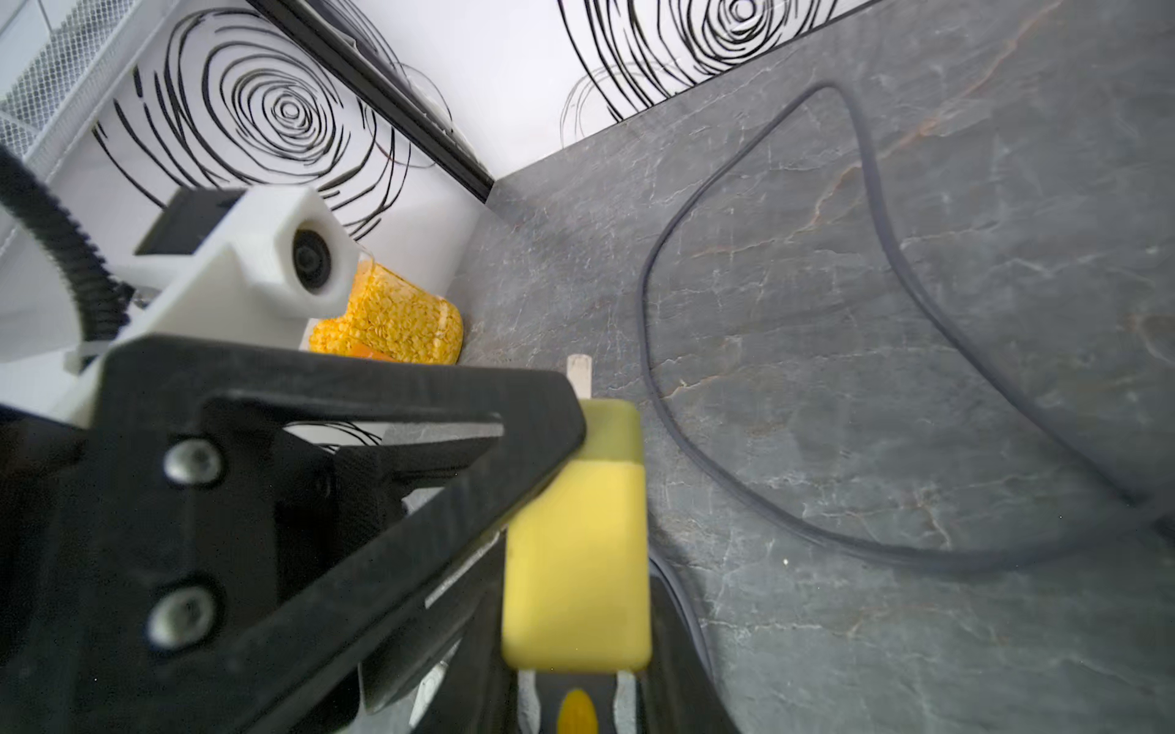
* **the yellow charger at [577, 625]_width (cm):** 2.5
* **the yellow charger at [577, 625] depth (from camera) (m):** 0.069
